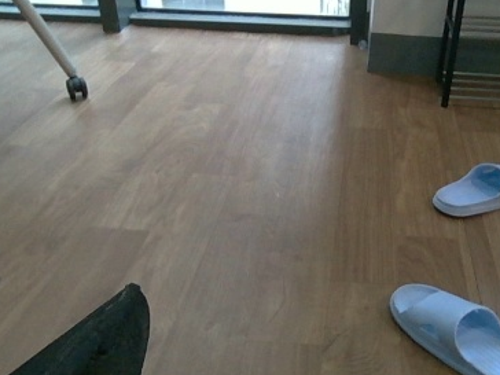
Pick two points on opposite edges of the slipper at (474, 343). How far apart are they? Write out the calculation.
Real size ≈ 8.7 cm
Endpoints: (456, 370), (494, 314)
Size in pixels = √((494 - 456)² + (370 - 314)²) = 68 px
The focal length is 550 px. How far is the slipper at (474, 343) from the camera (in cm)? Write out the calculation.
Depth = focal length × real size / size in pixels = 550 × 8.7 / 68 = 70.4 cm
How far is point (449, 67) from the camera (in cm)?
136.1
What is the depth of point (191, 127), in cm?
127.2
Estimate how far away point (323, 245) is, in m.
0.916
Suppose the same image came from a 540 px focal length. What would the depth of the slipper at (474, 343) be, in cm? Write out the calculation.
Depth = focal length × real size / size in pixels = 540 × 8.7 / 68 = 69.1 cm
